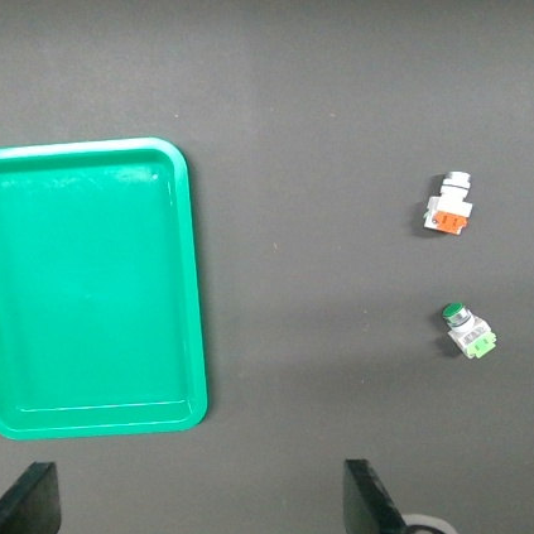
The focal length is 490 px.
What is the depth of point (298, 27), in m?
0.50
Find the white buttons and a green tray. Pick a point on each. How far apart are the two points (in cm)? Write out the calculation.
White buttons: at (451, 208), depth ~ 51.9 cm
Green tray: at (80, 290), depth ~ 56.8 cm
Offset in the image plane ~ 41.9 cm
Depth offset = 56.8 - 51.9 = 4.9 cm
Distance = sqrt(offset in the image plane**2 + depth offset**2) = sqrt(41.9**2 + 4.9**2) = 42.2 cm
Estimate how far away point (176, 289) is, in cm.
56.8
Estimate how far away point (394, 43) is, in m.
0.51
